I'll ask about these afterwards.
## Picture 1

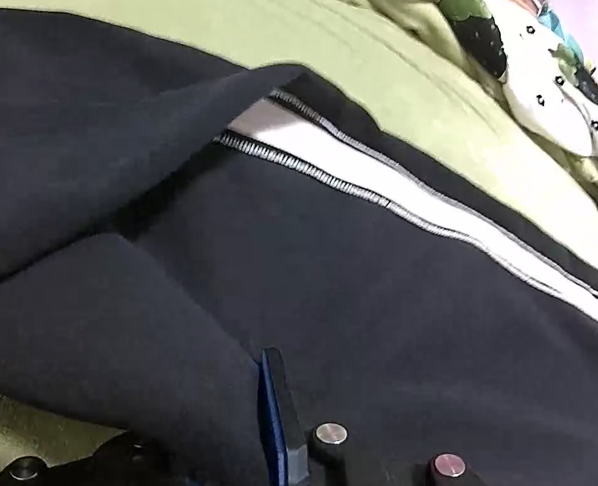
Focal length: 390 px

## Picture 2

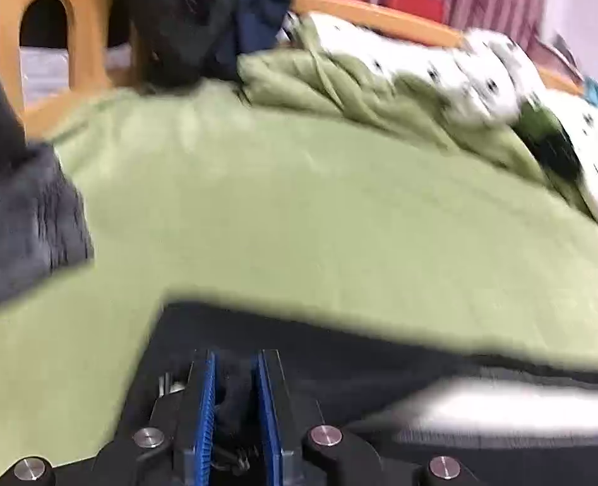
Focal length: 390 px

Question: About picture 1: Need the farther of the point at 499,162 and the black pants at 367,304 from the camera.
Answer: point at 499,162

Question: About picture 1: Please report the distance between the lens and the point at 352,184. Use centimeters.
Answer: 21.1

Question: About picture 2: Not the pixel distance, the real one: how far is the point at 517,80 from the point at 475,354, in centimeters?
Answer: 70.3

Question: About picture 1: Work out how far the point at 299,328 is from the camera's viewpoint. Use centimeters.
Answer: 13.9

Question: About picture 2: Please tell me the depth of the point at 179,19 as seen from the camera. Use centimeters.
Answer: 62.7

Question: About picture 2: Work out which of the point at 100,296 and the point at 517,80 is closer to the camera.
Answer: point at 100,296

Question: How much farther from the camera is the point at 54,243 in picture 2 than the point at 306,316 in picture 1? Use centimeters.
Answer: 12.6

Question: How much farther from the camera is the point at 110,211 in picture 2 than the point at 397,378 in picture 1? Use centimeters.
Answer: 21.1

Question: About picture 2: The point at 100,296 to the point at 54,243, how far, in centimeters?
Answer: 6.5

